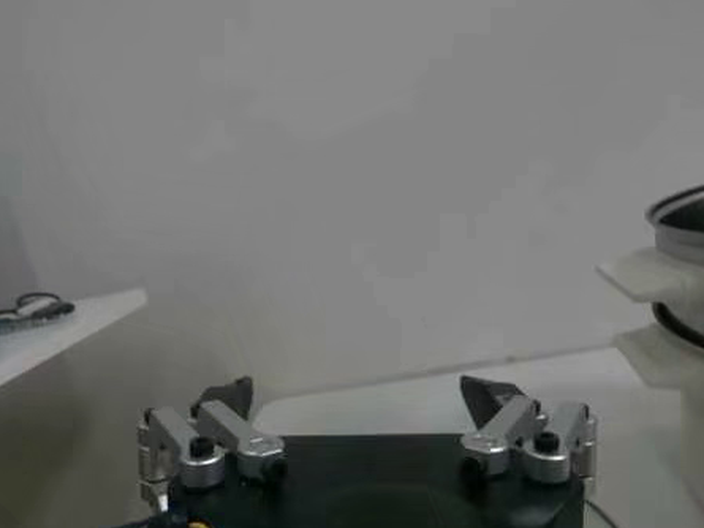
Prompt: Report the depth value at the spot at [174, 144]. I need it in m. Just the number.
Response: 0.713

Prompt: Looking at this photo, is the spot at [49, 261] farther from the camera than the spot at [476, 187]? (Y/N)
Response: Y

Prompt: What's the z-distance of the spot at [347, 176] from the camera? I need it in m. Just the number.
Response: 0.691

